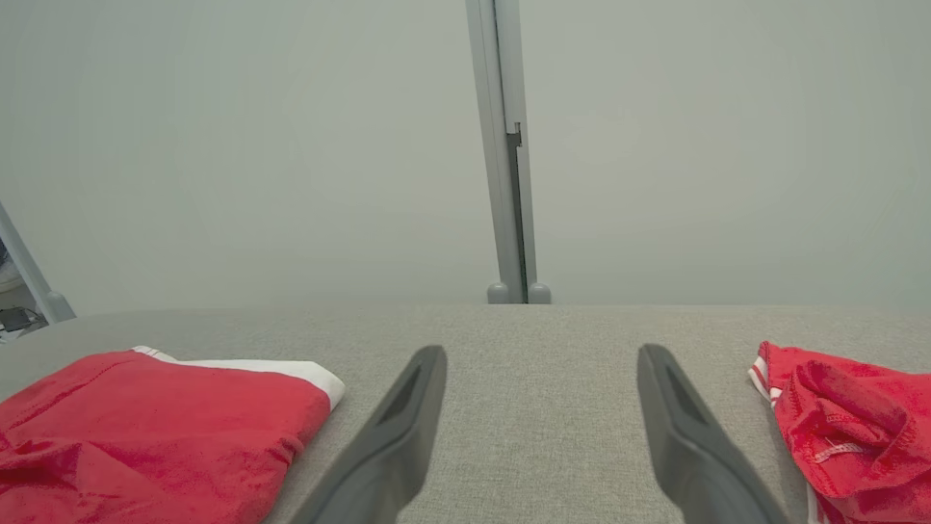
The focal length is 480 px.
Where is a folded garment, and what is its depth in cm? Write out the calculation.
Location: (130, 451)
Edges: (5, 400), (274, 500)
Size in pixels = sqrt((274 - 5)^2 + (500 - 400)^2) = 287 px
True size ≈ 16.1 cm
Distance from the camera = focal length * true size / size in pixels = 480 * 16.1 / 287 = 26.9 cm
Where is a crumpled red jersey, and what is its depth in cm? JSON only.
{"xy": [929, 451], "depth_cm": 21.1}
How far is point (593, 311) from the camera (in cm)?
48.7
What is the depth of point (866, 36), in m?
0.596
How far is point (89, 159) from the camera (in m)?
0.836
